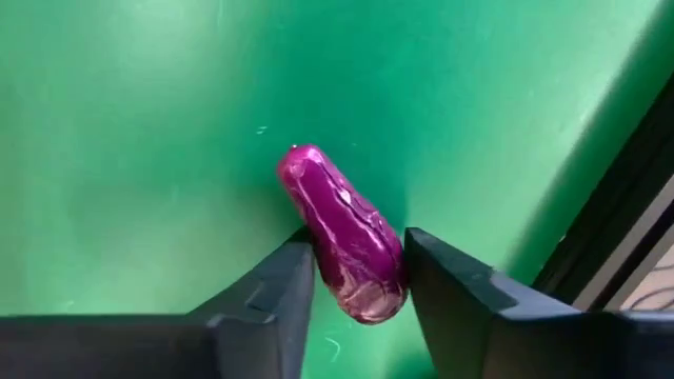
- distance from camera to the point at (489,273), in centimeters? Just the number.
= 7.3
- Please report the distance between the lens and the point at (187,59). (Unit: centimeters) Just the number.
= 8.8
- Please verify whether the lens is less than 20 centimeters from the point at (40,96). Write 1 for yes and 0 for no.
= 1
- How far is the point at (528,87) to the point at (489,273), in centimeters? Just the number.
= 6.6
